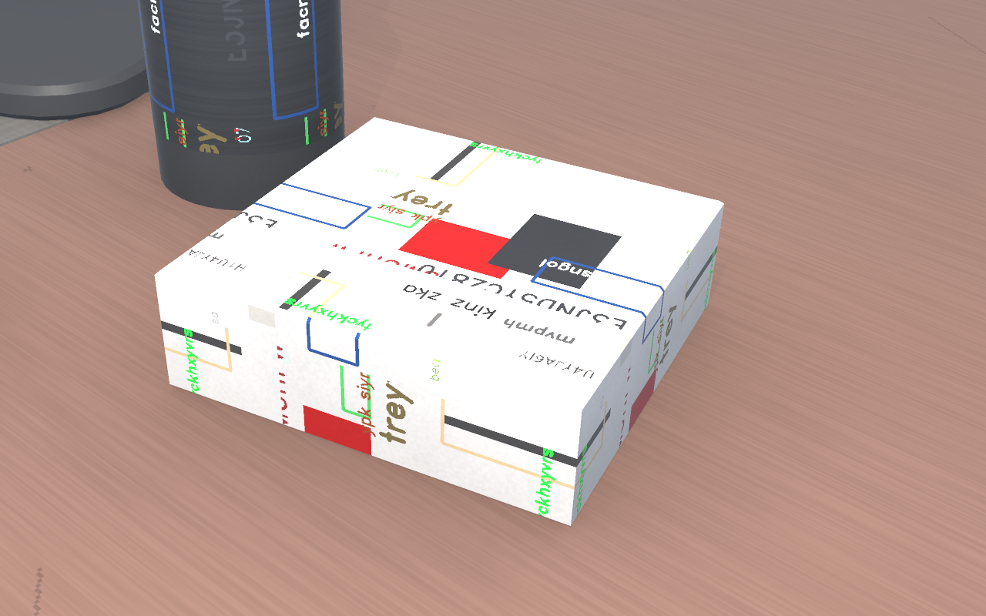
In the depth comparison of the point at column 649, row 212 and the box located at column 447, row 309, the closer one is the box located at column 447, row 309.
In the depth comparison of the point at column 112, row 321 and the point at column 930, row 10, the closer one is the point at column 112, row 321.
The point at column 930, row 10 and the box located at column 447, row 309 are 0.30 meters apart.
